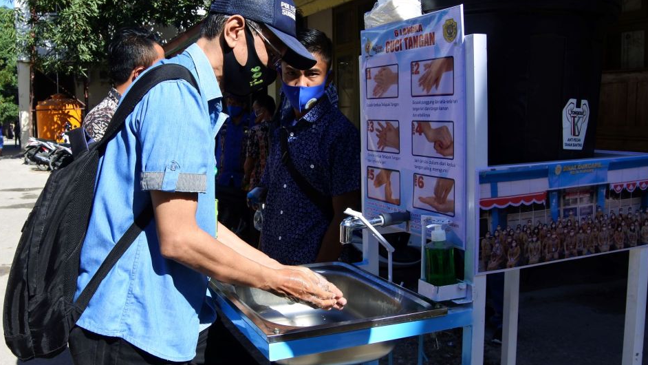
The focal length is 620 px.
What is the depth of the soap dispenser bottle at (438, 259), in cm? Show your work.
Endpoints: (437, 224), (441, 286)
Actual size ≈ 17.9 cm
Size in the image = √((441 − 437)² + (286 − 224)²) = 62 px
Distance from the camera = focal length × actual size ÷ size in the image = 620 × 17.9 ÷ 62 = 179.0 cm
